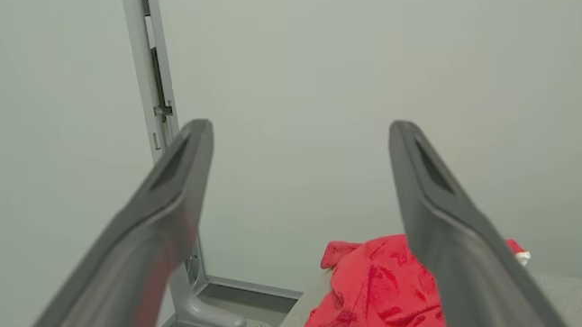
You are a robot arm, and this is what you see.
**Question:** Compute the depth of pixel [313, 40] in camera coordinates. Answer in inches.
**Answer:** 29.3 inches.

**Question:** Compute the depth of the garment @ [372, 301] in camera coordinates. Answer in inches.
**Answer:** 17.4 inches.

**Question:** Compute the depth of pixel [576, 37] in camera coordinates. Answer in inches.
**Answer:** 24.0 inches.

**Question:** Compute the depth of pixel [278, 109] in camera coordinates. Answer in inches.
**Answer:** 32.1 inches.

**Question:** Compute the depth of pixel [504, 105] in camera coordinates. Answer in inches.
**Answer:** 26.7 inches.

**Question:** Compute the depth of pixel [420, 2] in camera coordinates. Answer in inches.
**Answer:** 26.1 inches.

